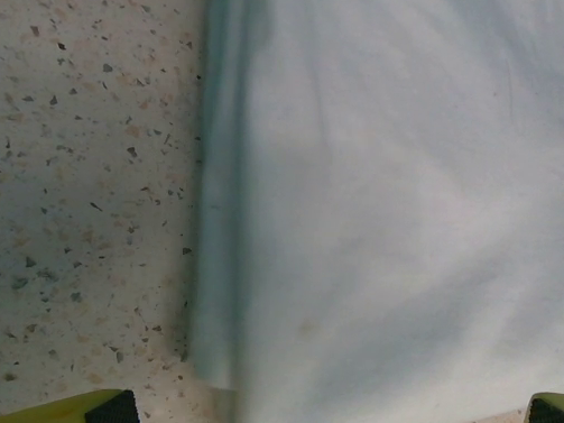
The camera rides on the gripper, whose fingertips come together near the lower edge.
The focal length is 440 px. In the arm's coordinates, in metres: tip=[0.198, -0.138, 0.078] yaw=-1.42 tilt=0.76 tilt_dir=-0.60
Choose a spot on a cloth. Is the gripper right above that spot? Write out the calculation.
Cloth: pixel (430, 251)
Going straight down, the gripper lands at: (224, 363)
Gap right in the image ≈ 0.088 m
Gap up in the image ≈ 0.040 m
Image right, in the arm's axes = (cos(yaw), sin(yaw)) = (cos(-1.42), sin(-1.42)) = (0.150, -0.989)
Image up, in the arm's axes = (-sin(yaw), cos(yaw)) = (0.989, 0.150)
Move = gap right × image right + gap up × image up = 0.088 × (0.150, -0.989) + 0.040 × (0.989, 0.150) = (0.053, -0.081) m
New position = tip + move = (0.198, -0.138) + (0.053, -0.081) = (0.251, -0.219) m
Distance to move = √(0.053² + (-0.081)²) = 0.097 m
Lined up (within 0.02 m)? 0.097 ≥ 0.02, so no
